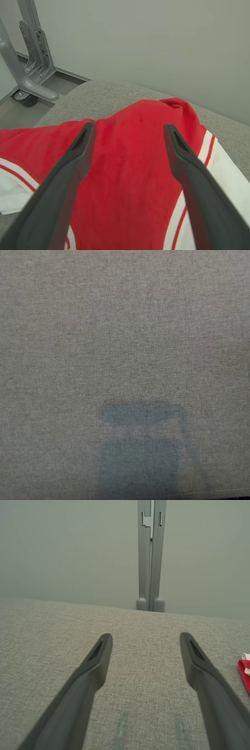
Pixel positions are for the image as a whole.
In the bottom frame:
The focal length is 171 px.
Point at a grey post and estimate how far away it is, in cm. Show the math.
Position in the image: (151, 552)
Endpoints: (138, 555), (162, 556)
Apparent span = sqrt((162 - 138)^2 + (556 - 555)^2) = 24 px
Physical span: about 7.0 cm
Distance from the camera = focal length * physical span / apparent span = 171 * 7.0 / 24 = 49.9 cm
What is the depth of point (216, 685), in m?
0.072
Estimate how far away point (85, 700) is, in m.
0.070
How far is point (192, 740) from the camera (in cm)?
13.4
